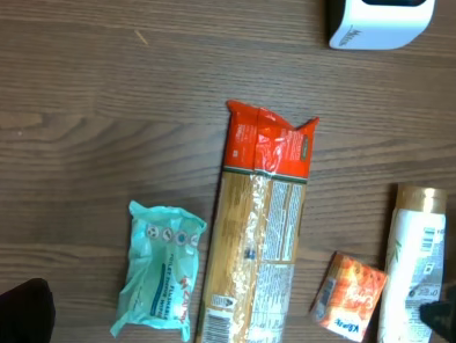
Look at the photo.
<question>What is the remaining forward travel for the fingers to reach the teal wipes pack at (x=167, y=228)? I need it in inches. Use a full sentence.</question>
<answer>The axial distance from the jaws to the teal wipes pack at (x=167, y=228) is 8.7 inches.</answer>
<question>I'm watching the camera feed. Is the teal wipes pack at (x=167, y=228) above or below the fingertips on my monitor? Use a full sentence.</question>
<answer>The teal wipes pack at (x=167, y=228) appears above the fingertips in the camera image.</answer>
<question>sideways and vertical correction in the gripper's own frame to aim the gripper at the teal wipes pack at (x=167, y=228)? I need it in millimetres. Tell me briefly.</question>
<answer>Shift 75 millimetres to the left and 135 millimetres down.</answer>
